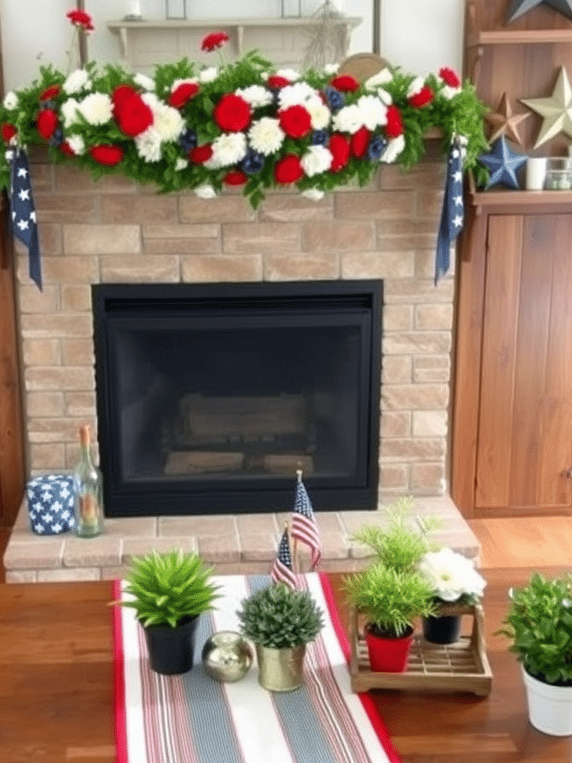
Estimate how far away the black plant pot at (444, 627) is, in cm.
207.8
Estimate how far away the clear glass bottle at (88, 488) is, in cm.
348.8
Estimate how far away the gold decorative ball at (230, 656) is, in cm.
201.8
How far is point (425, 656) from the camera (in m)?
2.01
